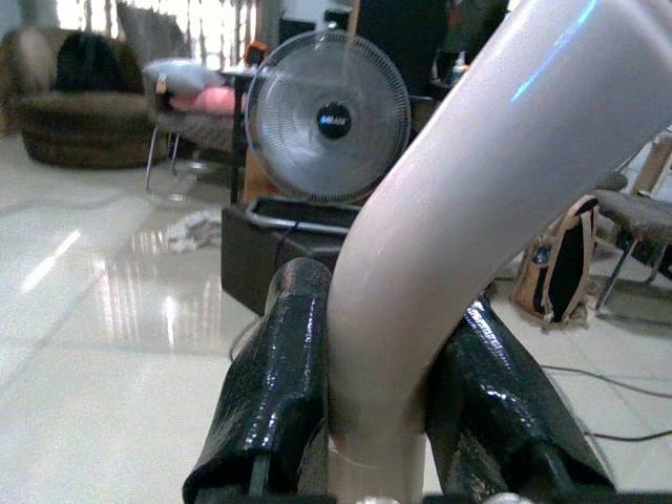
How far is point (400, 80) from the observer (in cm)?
110.5

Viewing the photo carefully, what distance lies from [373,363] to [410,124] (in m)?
1.138

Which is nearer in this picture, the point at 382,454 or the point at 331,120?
the point at 382,454

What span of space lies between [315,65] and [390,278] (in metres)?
1.077

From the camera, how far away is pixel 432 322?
0.208 ft

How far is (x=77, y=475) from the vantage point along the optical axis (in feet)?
2.555

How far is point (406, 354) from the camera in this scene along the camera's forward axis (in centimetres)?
6.5

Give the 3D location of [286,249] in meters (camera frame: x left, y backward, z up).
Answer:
(0.130, -1.105, -0.008)

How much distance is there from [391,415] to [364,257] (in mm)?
29

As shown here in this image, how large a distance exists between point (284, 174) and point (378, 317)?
1.056 m

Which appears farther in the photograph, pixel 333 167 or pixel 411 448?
pixel 333 167

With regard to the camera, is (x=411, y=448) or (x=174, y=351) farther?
(x=174, y=351)

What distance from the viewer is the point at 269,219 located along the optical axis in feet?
3.743

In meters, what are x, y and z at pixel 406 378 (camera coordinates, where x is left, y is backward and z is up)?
(-0.011, -0.068, -0.021)

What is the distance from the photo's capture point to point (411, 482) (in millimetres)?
85

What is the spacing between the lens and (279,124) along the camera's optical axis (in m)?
1.052

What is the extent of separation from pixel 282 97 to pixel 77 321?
80.2 centimetres

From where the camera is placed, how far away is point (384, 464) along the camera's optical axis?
8.0 centimetres

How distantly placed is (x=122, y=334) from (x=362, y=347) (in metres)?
1.206

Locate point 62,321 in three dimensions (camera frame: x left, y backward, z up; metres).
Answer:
(0.726, -1.127, -0.200)

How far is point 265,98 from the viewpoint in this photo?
3.394 ft
